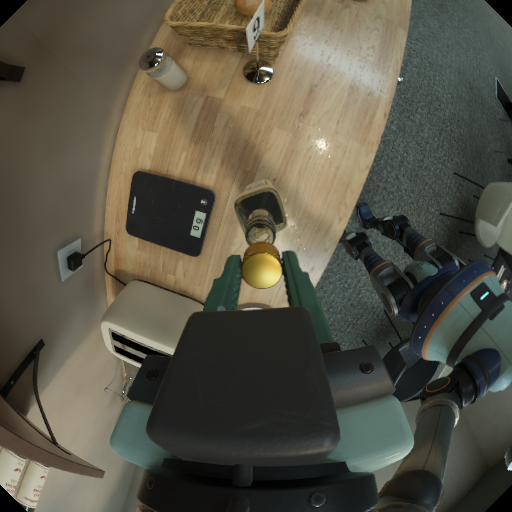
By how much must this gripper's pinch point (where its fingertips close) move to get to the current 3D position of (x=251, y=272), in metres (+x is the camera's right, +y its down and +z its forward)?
(-0.008, 0.007, -0.017)

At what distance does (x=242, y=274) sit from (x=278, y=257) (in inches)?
1.15

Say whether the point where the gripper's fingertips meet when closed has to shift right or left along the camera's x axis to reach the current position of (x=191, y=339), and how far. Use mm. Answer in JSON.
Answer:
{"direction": "left", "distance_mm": 19}

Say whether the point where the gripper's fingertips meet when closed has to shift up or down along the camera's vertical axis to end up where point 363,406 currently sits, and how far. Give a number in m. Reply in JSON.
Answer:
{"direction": "down", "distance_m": 0.034}

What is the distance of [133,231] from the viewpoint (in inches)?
18.31

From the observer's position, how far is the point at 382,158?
1168mm

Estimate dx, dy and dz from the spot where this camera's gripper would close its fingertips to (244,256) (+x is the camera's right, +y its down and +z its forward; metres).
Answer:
(-0.014, -0.004, -0.013)

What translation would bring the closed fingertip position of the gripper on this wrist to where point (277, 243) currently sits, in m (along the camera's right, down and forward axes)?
(0.046, -0.035, 0.322)

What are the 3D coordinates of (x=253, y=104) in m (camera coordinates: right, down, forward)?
(-0.005, -0.324, 0.360)

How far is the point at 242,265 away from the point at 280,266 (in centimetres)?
2.7

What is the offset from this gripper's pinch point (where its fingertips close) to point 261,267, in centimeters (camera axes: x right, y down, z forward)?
(-0.1, 0.3, -1.9)

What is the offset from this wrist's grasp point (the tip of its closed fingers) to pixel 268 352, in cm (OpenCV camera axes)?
(-0.2, 1.4, -13.2)

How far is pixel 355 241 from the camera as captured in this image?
926 millimetres

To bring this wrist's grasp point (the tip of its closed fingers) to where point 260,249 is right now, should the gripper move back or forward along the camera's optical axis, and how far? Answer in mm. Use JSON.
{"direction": "back", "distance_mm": 19}

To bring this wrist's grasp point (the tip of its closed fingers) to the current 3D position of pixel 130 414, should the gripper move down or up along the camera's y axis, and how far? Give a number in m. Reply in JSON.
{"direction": "down", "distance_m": 0.040}

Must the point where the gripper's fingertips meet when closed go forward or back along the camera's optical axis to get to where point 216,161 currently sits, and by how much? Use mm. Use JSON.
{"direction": "forward", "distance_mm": 246}

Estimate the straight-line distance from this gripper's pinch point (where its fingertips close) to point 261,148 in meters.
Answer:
0.331

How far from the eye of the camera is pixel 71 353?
38.8 cm

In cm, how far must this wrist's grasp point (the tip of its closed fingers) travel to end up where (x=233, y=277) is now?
4.2

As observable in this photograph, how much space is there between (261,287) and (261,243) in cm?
3.4
